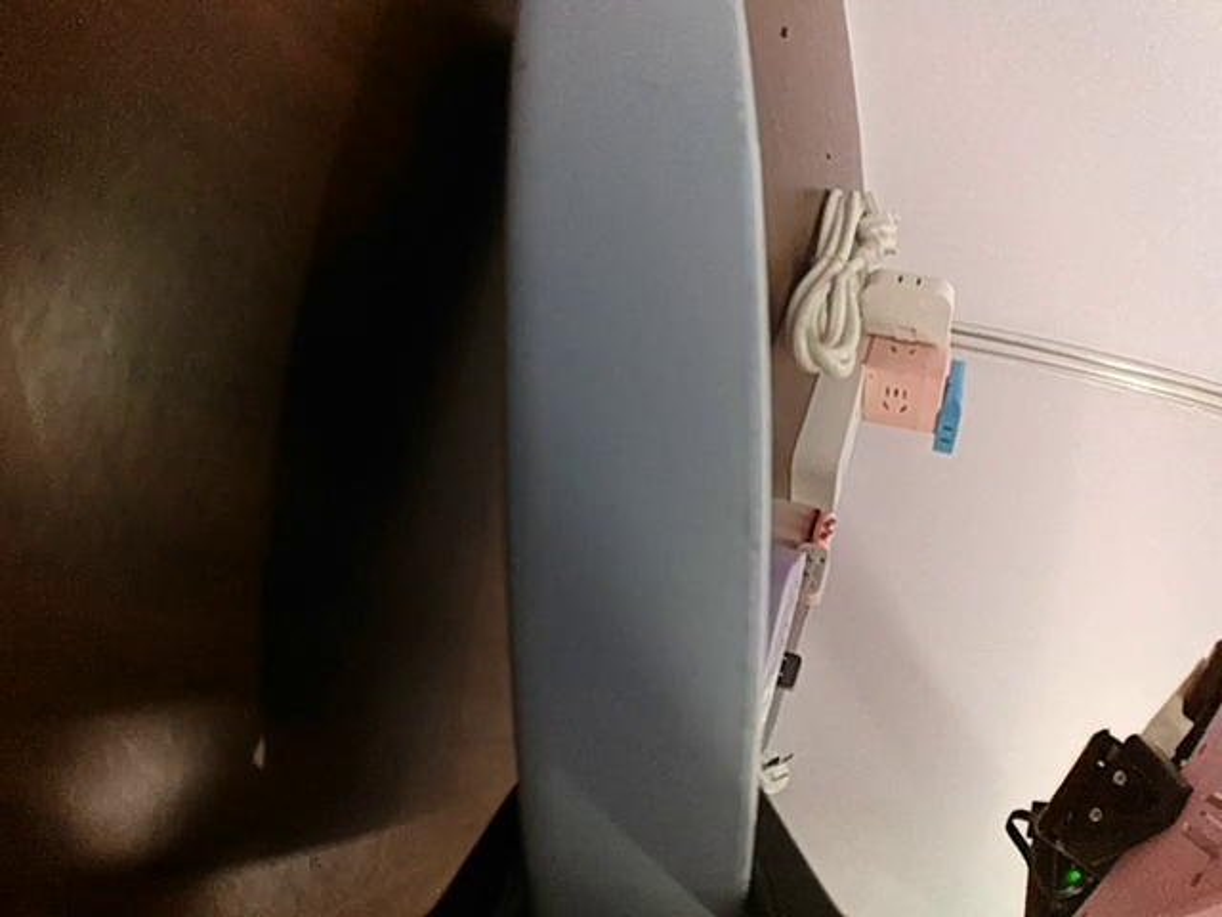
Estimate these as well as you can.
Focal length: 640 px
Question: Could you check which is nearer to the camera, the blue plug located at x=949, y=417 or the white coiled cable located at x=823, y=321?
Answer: The white coiled cable

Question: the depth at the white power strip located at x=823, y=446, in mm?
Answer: 389mm

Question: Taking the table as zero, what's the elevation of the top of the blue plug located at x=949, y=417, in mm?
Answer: 102mm

